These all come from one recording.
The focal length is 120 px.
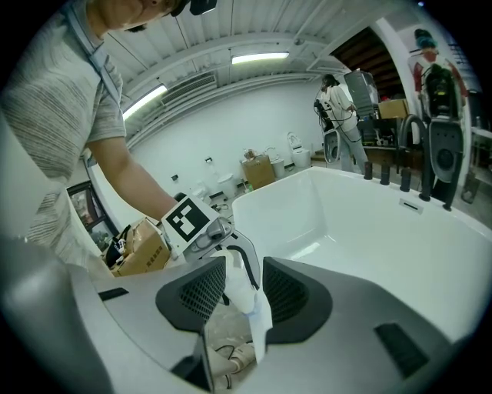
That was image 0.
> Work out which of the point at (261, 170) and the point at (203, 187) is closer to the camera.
the point at (261, 170)
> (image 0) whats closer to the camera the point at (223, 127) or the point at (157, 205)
the point at (157, 205)
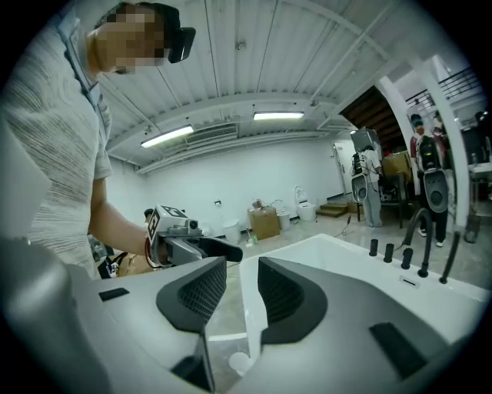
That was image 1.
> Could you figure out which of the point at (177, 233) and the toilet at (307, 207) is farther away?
the toilet at (307, 207)
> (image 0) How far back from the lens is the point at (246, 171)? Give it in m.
2.56 meters
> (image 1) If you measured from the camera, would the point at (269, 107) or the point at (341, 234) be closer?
the point at (341, 234)
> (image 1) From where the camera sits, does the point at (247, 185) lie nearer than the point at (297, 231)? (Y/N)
N
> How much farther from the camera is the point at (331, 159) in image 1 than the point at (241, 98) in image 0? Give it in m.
0.96 meters
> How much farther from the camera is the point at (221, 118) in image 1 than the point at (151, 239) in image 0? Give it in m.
1.09 meters
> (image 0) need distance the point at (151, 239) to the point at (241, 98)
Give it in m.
3.69 meters
